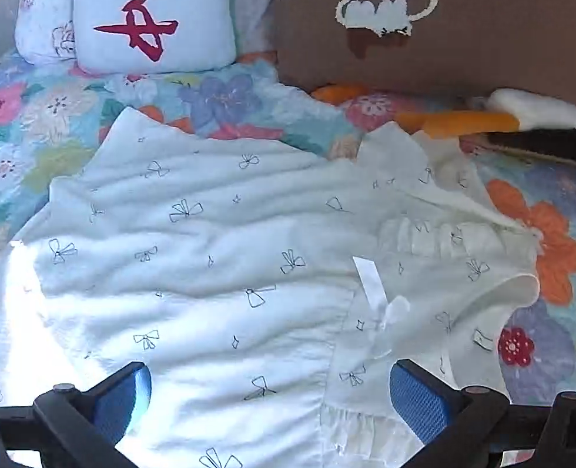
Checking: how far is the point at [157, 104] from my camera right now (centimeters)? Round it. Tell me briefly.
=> 69cm.
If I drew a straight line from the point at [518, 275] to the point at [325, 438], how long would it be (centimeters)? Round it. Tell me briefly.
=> Estimated: 27cm.
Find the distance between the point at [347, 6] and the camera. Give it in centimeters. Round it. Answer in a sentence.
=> I'd say 59cm.
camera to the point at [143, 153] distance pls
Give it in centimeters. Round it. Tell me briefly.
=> Looks like 61cm.
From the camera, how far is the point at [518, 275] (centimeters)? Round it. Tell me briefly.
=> 44cm, roughly.
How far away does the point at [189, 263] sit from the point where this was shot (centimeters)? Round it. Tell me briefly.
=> Estimated at 48cm.
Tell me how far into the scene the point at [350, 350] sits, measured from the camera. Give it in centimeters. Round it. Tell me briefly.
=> Somewhere near 41cm.
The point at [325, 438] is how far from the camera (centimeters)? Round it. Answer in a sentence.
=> The depth is 35cm.
